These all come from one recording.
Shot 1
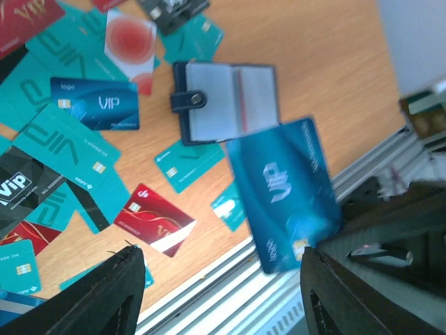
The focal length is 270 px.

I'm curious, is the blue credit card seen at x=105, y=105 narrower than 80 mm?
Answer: yes
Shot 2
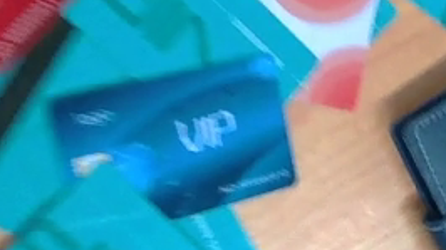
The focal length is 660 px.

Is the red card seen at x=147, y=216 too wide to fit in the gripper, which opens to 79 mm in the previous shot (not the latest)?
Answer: no
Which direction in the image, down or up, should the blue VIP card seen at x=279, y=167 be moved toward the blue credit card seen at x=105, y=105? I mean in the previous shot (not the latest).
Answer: up
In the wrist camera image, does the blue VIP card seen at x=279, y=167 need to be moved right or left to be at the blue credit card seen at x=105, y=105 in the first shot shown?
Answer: left
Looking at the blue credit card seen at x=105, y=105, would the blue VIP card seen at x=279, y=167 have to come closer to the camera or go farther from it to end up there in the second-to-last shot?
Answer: farther
